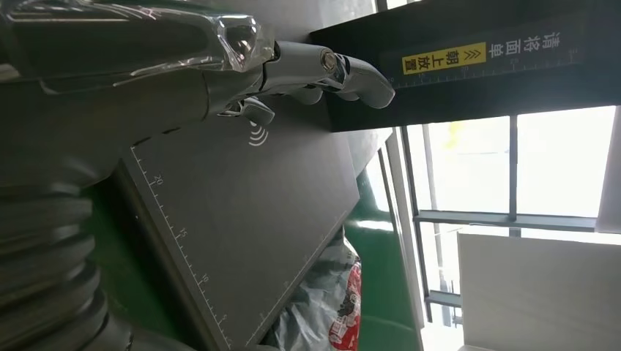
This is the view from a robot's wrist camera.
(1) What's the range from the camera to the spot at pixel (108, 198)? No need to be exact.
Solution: Approx. 22 cm
